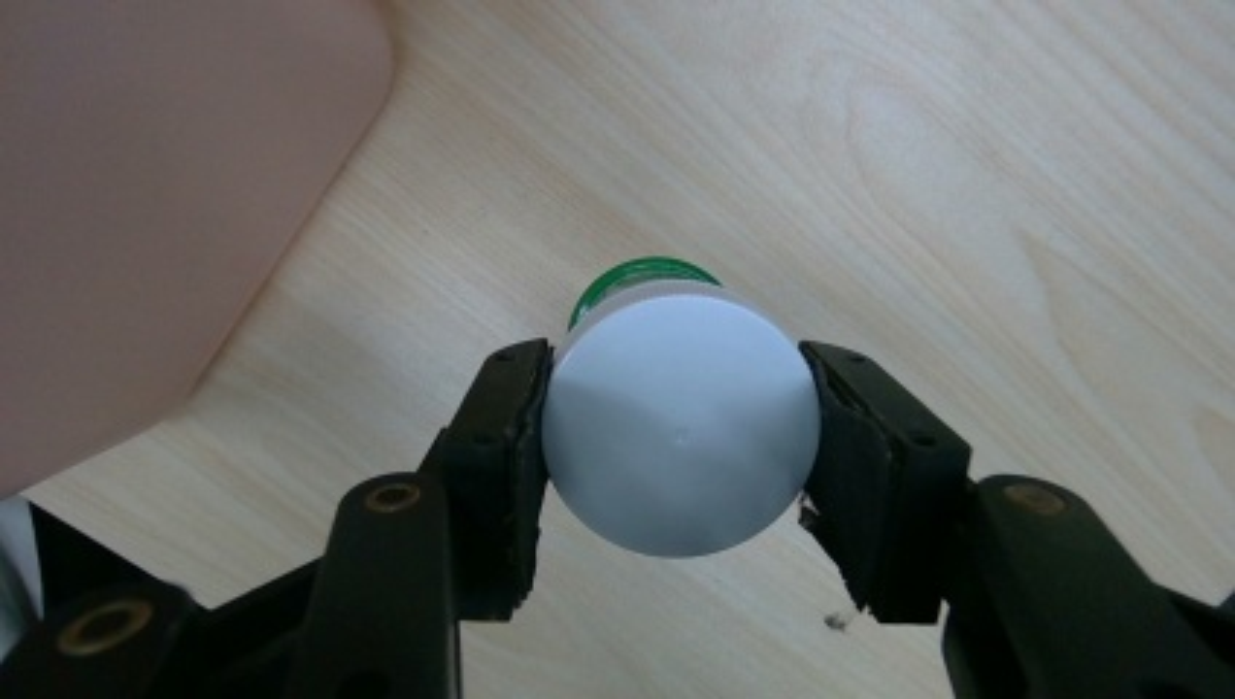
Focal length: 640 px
the white cap measured width ... 39 millimetres
